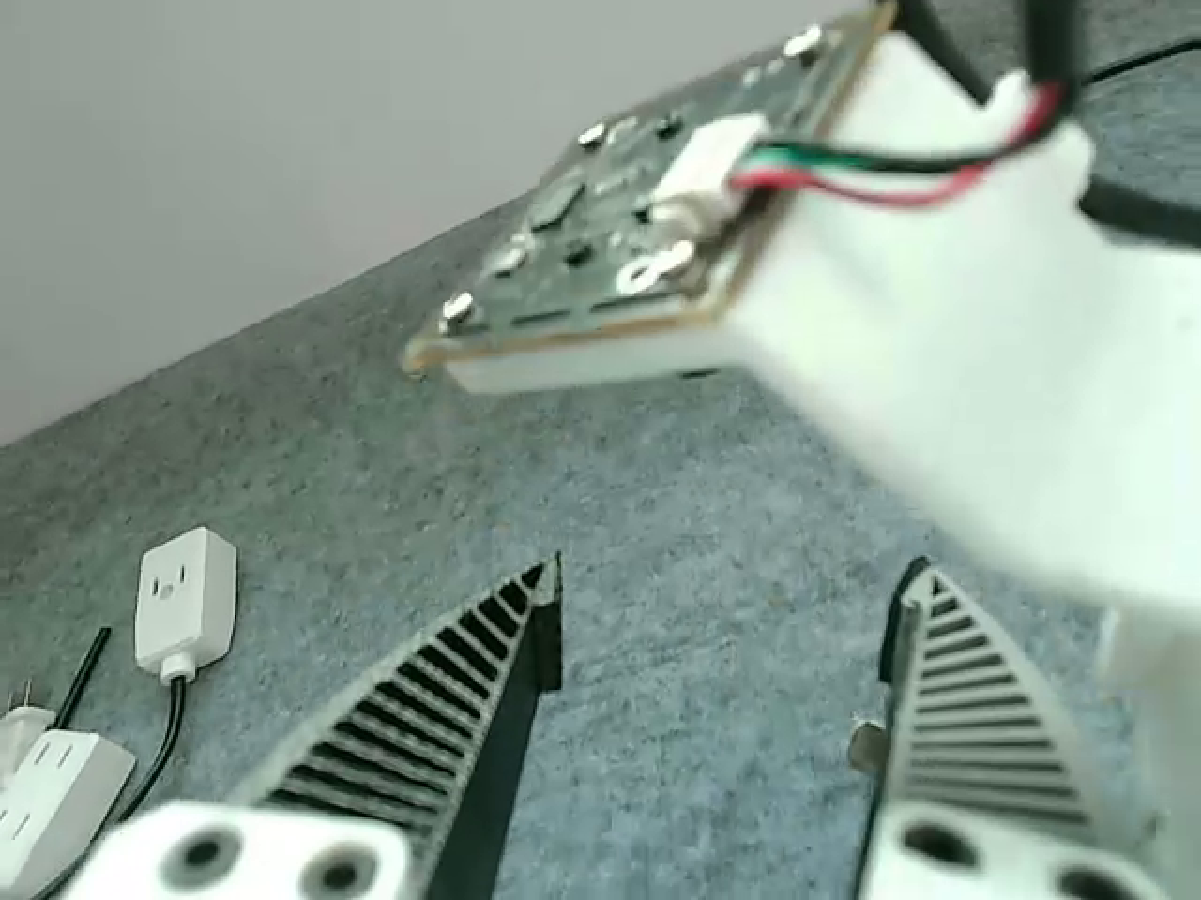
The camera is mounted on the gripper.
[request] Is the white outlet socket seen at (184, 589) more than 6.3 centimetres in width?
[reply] no
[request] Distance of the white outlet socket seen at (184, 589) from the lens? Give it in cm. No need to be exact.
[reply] 30
